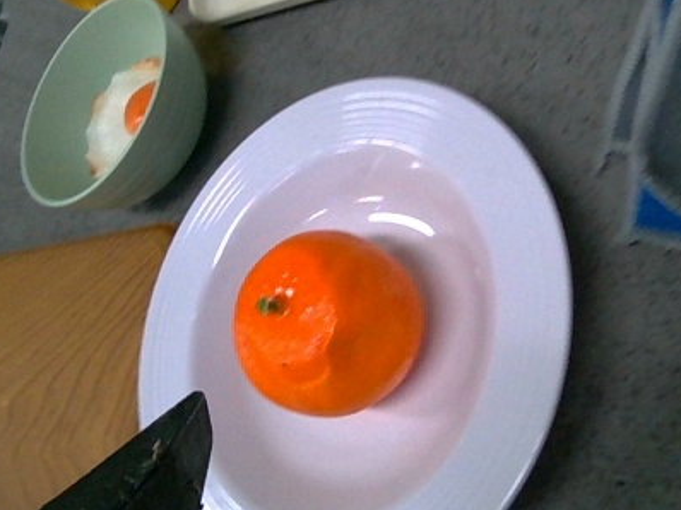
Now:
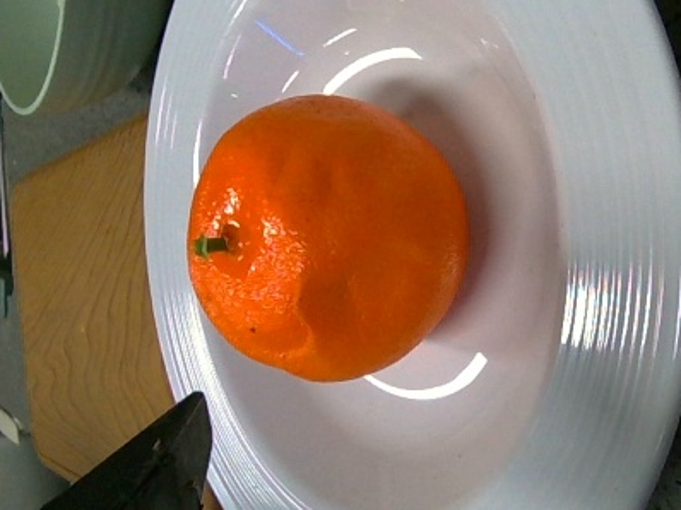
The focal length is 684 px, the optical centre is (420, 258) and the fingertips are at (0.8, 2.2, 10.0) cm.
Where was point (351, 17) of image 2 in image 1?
[365, 191]
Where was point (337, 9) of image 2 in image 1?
[357, 184]
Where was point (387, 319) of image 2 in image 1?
[374, 369]
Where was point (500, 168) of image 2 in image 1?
[447, 298]
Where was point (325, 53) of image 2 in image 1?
[341, 209]
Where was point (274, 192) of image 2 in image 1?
[324, 278]
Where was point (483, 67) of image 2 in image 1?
[448, 236]
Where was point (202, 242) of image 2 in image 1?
[265, 301]
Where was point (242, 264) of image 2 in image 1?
[286, 321]
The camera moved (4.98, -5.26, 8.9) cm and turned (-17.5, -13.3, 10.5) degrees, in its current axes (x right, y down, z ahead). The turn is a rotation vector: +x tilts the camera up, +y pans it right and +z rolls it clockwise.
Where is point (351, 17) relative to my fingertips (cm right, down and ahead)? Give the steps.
Match in image 1: (365, 191)
Lens distortion: small
Without the rotation = (365, 191) rotated by (17.5, 13.3, -10.5) degrees = (494, -37)
Disparity in x = 494 - 351 = 143 px
Pixels from centre = 494 - 420 = 74 px
Depth = (focal length * move right - pixels from centre * move ahead) / disparity = (684 * 4.98 - 74 * 8.9) / 143 = (3406.32 - 658.6) / 143 = 2747.72 / 143 = 19.2 cm
Right of the camera = (x - centre x) * depth / focal length = (351 - 420) * 19.2 / 684 = -1.9 cm
Down from the camera = (y - centre y) * depth / focal length = (17 - 258) * 19.2 / 684 = -6.8 cm
Offset = (right, down, depth) - fingertips = (-1.9, -6.8, 19.2) - (0.8, 2.2, 10.0) = (-2.7, -9.0, 9.2) cm
If I closed now, would that point be between the fingertips? no
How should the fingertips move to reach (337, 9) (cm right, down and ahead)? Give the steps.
Match in image 1: (357, 184)
Lens distortion: small
Without the rotation = (357, 184) rotated by (17.5, 13.3, -10.5) degrees = (484, -43)
Disparity in x = 484 - 337 = 147 px
Pixels from centre = 484 - 420 = 64 px
Depth = (focal length * move right - pixels from centre * move ahead) / disparity = (684 * 4.98 - 64 * 8.9) / 147 = (3406.32 - 569.6) / 147 = 2836.72 / 147 = 19.3 cm
Right of the camera = (x - centre x) * depth / focal length = (337 - 420) * 19.3 / 684 = -2.3 cm
Down from the camera = (y - centre y) * depth / focal length = (9 - 258) * 19.3 / 684 = -7.0 cm
Offset = (right, down, depth) - fingertips = (-2.3, -7.0, 19.3) - (0.8, 2.2, 10.0) = (-3.1, -9.2, 9.3) cm
If I closed now, would that point be between the fingertips? no
